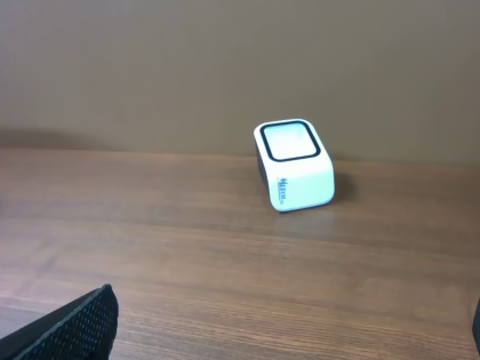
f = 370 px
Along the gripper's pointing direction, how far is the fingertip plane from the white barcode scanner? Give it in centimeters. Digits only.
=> 37.5
